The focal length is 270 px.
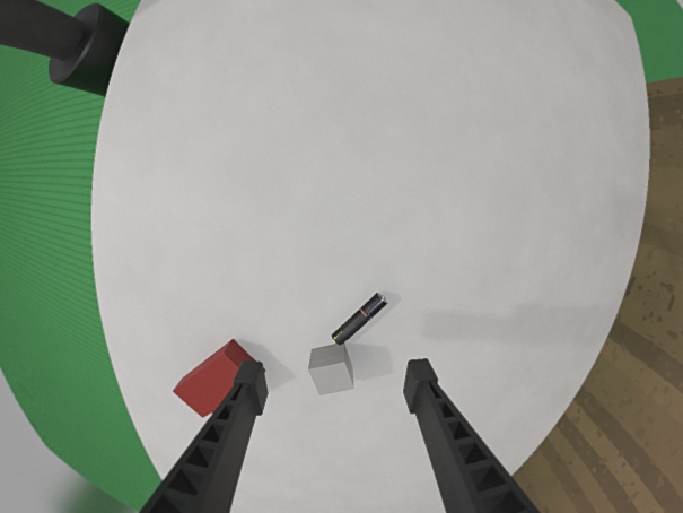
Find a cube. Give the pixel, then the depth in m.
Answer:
(331,368), 0.164 m

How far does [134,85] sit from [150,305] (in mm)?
181

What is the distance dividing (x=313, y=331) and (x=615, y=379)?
0.533m

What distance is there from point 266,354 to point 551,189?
0.256m

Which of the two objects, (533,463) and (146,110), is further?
(533,463)

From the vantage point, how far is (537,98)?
14.2 cm

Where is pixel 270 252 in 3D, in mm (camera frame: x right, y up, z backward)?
(-46, 3, -170)

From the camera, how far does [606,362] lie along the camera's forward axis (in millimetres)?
290

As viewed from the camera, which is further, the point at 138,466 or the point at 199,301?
the point at 138,466

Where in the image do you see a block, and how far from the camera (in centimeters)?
(211, 379), 17.3 centimeters

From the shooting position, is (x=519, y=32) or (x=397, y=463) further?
(x=397, y=463)

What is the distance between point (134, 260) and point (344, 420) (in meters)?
0.225

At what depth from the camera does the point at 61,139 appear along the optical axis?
2.317ft

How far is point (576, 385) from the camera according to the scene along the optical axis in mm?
215

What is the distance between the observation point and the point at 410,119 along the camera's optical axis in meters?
0.150

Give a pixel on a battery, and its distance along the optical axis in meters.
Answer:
(359, 319), 0.171 meters

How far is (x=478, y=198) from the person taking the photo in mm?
162

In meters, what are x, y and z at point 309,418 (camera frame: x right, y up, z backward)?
(-0.028, -0.144, -0.208)

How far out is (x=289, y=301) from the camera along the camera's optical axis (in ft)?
0.586

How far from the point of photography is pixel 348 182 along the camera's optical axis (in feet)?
0.524
